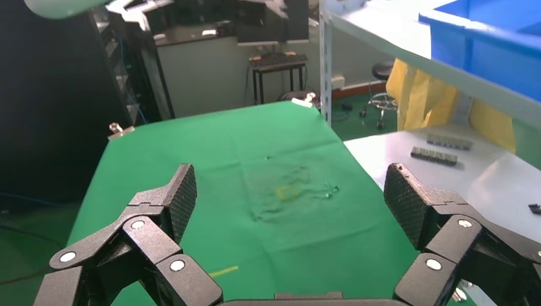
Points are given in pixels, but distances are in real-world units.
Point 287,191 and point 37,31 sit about 1.46 m from each other.
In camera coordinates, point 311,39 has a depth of 2.26 m.
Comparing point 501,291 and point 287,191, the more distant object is point 287,191.
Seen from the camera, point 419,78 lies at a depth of 0.85 m.
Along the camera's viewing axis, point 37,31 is 1.36 m out.
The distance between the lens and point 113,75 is 1.55 m.
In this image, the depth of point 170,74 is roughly 2.26 m.
